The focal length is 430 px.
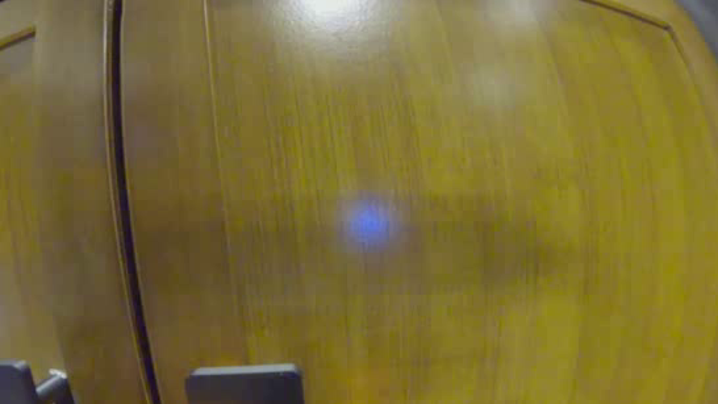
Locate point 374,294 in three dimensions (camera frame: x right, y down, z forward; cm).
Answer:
(0.5, 3.2, 12.7)

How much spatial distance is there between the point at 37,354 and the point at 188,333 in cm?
6.4

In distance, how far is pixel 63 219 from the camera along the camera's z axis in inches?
4.49

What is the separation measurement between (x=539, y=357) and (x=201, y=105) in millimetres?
148

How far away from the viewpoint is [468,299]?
5.17 inches

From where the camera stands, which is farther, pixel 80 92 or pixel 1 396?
pixel 80 92

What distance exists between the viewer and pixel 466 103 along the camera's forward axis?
13.6 centimetres

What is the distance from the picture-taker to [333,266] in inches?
4.94

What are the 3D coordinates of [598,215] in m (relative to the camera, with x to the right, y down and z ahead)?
(0.092, -0.002, 0.144)

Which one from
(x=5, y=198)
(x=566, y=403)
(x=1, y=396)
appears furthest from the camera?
(x=566, y=403)

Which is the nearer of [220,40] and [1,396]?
[1,396]

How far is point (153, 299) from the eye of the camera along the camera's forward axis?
0.384 ft

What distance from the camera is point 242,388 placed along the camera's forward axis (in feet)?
0.32

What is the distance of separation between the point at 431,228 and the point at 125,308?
0.332 feet

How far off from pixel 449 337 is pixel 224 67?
121 mm

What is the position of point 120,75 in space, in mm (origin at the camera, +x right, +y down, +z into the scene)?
(-75, -54, 122)

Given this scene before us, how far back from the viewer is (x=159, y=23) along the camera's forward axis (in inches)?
4.93

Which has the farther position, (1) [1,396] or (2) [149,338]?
(2) [149,338]

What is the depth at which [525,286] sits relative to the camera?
0.14 meters

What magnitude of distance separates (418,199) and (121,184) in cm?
9.2

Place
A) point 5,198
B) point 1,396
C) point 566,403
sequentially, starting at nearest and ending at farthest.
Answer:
point 1,396
point 5,198
point 566,403

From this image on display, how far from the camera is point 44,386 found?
0.326 feet

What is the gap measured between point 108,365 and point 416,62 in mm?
155
